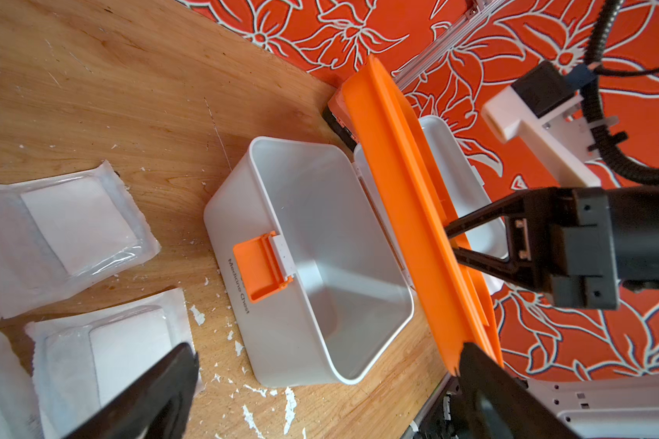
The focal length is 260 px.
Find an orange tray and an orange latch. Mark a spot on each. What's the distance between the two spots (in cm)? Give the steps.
Orange tray: pixel (449, 285), depth ~ 17.3 cm
Orange latch: pixel (261, 255), depth ~ 21.2 cm
Gap across the image ~ 13.6 cm
Depth gap = 21.2 - 17.3 = 3.9 cm
Total distance = sqrt(gap across the image**2 + depth gap**2) = sqrt(13.6**2 + 3.9**2) = 14.1 cm
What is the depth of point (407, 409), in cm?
40.4
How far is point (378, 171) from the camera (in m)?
0.190
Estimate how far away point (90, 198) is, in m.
0.234
